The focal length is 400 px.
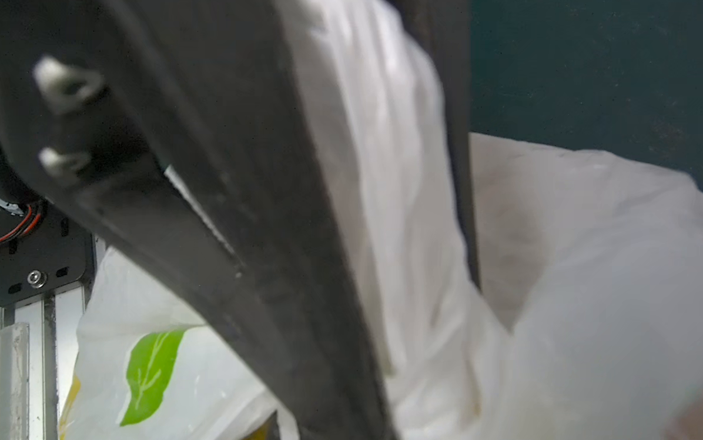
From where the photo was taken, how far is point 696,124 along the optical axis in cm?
36.6

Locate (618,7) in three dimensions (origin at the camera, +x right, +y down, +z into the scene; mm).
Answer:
(248, -188, 423)

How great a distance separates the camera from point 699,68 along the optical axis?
39.3 centimetres

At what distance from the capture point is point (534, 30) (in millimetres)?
405

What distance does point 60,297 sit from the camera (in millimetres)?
258

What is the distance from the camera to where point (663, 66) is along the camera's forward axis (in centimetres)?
39.2

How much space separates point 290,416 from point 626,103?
0.398m

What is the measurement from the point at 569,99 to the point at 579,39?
71mm

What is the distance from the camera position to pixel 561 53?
1.291 ft

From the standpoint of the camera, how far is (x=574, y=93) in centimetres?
37.4

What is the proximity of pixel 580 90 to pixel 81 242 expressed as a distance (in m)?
0.424

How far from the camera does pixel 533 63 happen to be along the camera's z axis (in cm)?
38.7

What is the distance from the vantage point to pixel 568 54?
39.4 cm

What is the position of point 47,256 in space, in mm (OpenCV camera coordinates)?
(-225, 25, 260)

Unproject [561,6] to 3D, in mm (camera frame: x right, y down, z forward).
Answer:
(198, -193, 422)
